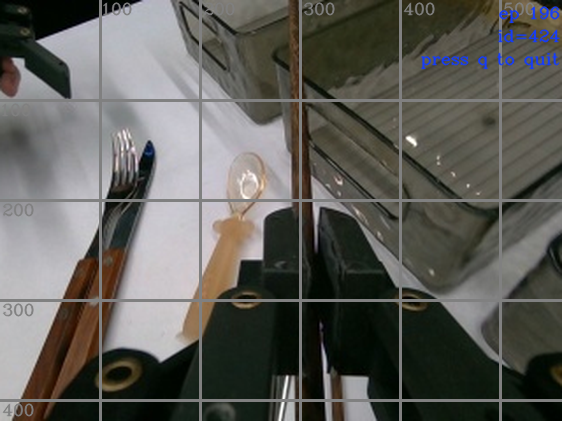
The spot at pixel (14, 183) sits 29.8 centimetres from the camera.
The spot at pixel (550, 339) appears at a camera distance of 14.7 centimetres.
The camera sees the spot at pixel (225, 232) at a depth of 23.2 centimetres.
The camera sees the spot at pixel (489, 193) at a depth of 24.1 centimetres.
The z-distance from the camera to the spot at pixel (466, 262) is 17.9 centimetres.
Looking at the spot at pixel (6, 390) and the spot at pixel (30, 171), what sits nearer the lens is the spot at pixel (6, 390).
